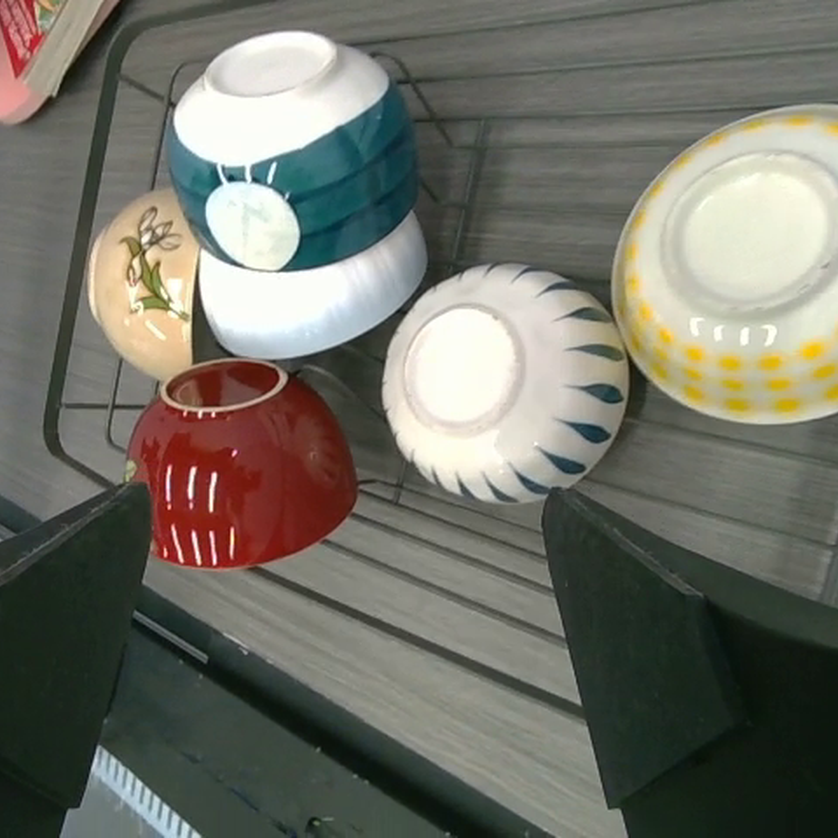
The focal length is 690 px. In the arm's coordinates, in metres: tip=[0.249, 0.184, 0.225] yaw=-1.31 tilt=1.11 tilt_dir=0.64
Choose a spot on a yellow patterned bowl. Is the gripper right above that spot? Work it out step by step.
Yellow patterned bowl: at (762, 269)
Where the gripper would land: (620, 498)
Gap right in the image ≈ 0.070 m
Gap up in the image ≈ 0.076 m
Image right, in the arm's axes = (cos(yaw), sin(yaw)) = (cos(-1.31), sin(-1.31)) = (0.258, -0.966)
Image up, in the arm's axes = (-sin(yaw), cos(yaw)) = (0.966, 0.258)
Move = gap right * image right + gap up * image up = 0.070 * (0.258, -0.966) + 0.076 * (0.966, 0.258) = (0.091, -0.048) m
Target = tip + move = (0.249, 0.184) + (0.091, -0.048) = (0.340, 0.136) m
Distance to move = sqrt(0.091^2 + (-0.048)^2) = 0.103 m
Lined up (within 0.02 m)? 0.103 >= 0.02, so no
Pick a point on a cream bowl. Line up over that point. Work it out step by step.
Cream bowl: at (505, 367)
Where the gripper would land: (620, 498)
Gap right in the image ≈ -0.021 m
Gap up in the image ≈ 0.052 m
Image right, in the arm's axes = (cos(yaw), sin(yaw)) = (cos(-1.31), sin(-1.31)) = (0.258, -0.966)
Image up, in the arm's axes = (-sin(yaw), cos(yaw)) = (0.966, 0.258)
Move = gap right * image right + gap up * image up = -0.021 * (0.258, -0.966) + 0.052 * (0.966, 0.258) = (0.045, 0.034) m
Target = tip + move = (0.249, 0.184) + (0.045, 0.034) = (0.294, 0.218) m
Distance to move = sqrt(0.045^2 + 0.034^2) = 0.056 m
Already lined up (within 0.02 m)? 0.056 >= 0.02, so no
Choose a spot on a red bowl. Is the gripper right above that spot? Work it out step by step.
Red bowl: at (238, 449)
Where the gripper would land: (620, 498)
Gap right in the image ≈ -0.121 m
Gap up in the image ≈ 0.020 m
Image right, in the arm's axes = (cos(yaw), sin(yaw)) = (cos(-1.31), sin(-1.31)) = (0.258, -0.966)
Image up, in the arm's axes = (-sin(yaw), cos(yaw)) = (0.966, 0.258)
Move = gap right * image right + gap up * image up = -0.121 * (0.258, -0.966) + 0.020 * (0.966, 0.258) = (-0.012, 0.122) m
Target = tip + move = (0.249, 0.184) + (-0.012, 0.122) = (0.237, 0.306) m
Distance to move = sqrt((-0.012)^2 + 0.122^2) = 0.123 m
Lined up (within 0.02 m)? 0.123 >= 0.02, so no
